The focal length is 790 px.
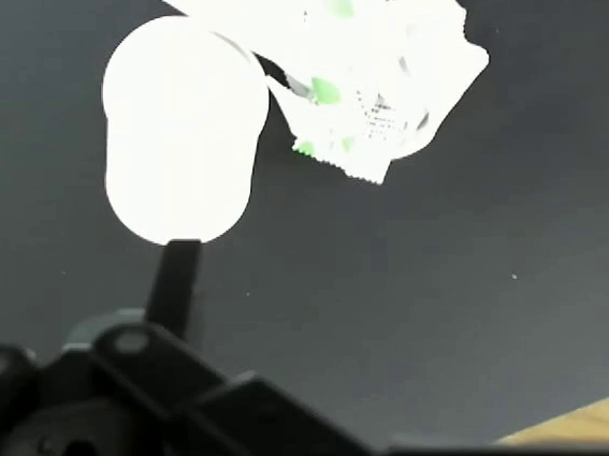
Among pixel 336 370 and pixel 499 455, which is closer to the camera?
pixel 499 455

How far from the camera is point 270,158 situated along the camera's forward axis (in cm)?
45.3

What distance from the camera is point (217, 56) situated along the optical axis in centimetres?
41.4

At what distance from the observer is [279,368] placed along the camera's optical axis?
1.747 feet

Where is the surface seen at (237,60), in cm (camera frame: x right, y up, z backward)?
(-3.6, 9.0, -41.8)

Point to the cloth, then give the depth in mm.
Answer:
(332,20), 413 mm

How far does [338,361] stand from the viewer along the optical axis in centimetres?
53.5

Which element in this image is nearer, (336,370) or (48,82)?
(48,82)

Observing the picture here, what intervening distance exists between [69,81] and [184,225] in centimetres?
13.6

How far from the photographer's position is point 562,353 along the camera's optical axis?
0.552 meters

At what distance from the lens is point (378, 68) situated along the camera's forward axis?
428mm

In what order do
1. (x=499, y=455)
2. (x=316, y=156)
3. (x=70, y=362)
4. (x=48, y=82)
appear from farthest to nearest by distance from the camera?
1. (x=316, y=156)
2. (x=48, y=82)
3. (x=70, y=362)
4. (x=499, y=455)

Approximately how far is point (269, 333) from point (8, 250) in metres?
0.171

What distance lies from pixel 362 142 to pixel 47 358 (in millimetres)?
247

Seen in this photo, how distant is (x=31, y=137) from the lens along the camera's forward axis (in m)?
0.431

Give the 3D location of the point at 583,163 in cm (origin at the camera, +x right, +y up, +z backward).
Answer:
(16.7, 3.9, -47.9)

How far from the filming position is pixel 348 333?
52.3 cm

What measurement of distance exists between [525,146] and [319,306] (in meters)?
0.162
